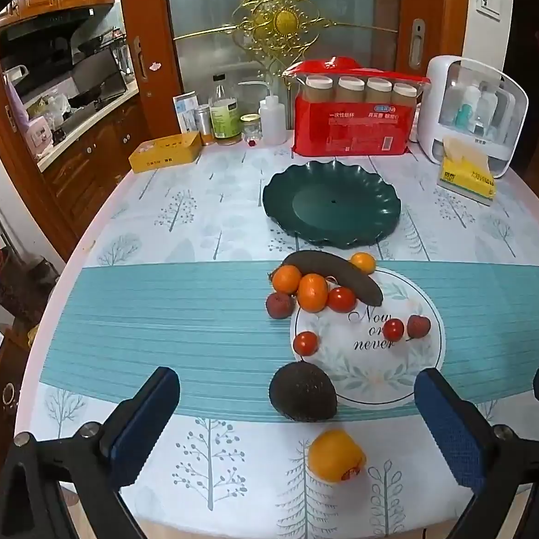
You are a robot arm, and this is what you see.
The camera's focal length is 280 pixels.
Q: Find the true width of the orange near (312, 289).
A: roughly 3.7 cm
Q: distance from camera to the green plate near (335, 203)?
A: roughly 48.5 cm
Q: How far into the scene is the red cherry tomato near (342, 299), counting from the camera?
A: roughly 34.4 cm
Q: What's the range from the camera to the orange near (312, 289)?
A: roughly 33.7 cm
